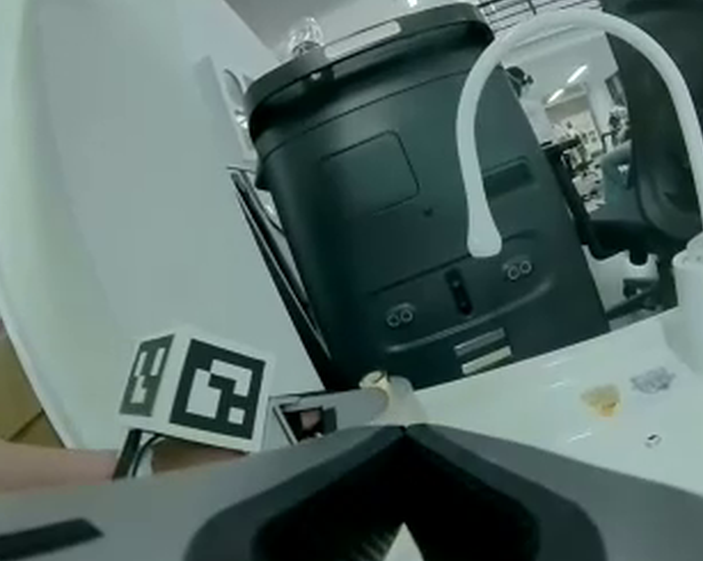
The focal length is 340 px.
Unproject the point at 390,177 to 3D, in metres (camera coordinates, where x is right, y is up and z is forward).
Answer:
(0.064, 0.176, 0.570)

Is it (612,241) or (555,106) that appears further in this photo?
(555,106)

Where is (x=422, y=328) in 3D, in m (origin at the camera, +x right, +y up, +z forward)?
(0.127, -0.088, 0.612)

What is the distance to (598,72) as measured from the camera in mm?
3520

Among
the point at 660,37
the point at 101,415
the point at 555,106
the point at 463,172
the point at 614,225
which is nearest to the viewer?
the point at 463,172

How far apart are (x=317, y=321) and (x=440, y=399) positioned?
37.3 cm

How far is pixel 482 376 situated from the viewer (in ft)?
1.246

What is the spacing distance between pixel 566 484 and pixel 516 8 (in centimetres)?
605.9

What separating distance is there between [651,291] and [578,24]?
1114mm

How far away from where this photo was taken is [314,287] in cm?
67.3

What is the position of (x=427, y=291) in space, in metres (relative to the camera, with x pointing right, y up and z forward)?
(0.132, -0.021, 0.598)

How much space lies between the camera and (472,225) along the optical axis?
276 mm

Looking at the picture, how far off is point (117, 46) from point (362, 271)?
0.487 m

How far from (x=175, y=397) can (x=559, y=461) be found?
0.620 feet

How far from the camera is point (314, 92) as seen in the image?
55.9 cm

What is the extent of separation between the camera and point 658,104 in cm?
55.3

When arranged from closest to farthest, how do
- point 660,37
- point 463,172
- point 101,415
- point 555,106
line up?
point 463,172 < point 101,415 < point 660,37 < point 555,106

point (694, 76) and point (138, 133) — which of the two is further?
point (694, 76)

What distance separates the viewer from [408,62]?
0.529m

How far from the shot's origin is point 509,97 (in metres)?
0.541

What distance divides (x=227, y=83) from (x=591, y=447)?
214.6cm

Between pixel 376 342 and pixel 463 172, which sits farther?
pixel 376 342

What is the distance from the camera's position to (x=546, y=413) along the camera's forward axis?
0.997 feet
